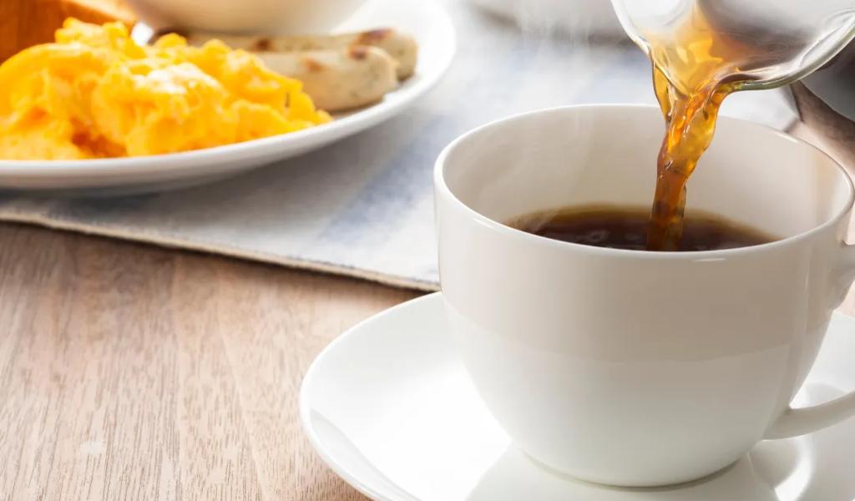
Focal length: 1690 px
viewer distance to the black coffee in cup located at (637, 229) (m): 0.371
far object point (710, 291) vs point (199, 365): point (199, 365)
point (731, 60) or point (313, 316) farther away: point (313, 316)
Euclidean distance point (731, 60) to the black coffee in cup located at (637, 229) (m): 0.045
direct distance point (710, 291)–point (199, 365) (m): 0.135
